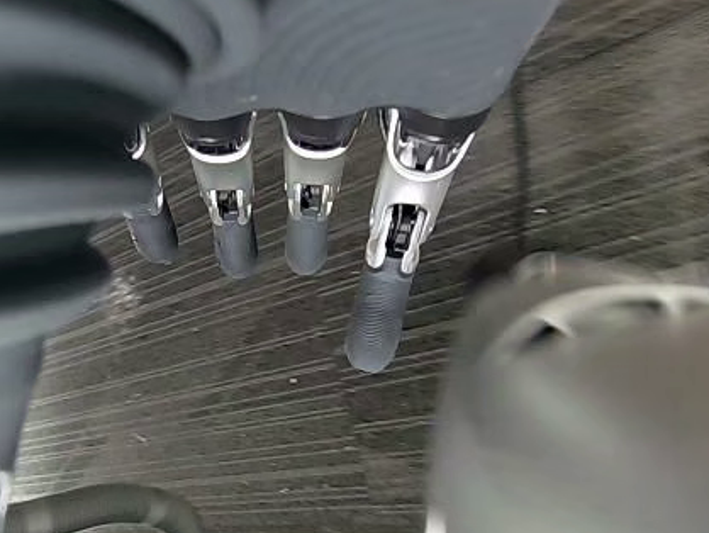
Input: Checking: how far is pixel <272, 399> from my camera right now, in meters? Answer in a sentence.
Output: The distance from the camera to pixel <272, 399> is 0.725 m.
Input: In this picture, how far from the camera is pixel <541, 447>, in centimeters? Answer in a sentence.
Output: Pixel <541, 447> appears at a camera distance of 15.4 cm.
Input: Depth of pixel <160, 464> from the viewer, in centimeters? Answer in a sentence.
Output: The z-distance from the camera to pixel <160, 464> is 80.6 cm.
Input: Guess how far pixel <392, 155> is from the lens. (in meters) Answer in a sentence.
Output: From the viewpoint of this photo, pixel <392, 155> is 0.141 m away.
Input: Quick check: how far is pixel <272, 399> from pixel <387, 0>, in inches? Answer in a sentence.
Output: The distance separating pixel <272, 399> and pixel <387, 0> is roughly 27.4 in.
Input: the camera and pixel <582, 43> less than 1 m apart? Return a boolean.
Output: True
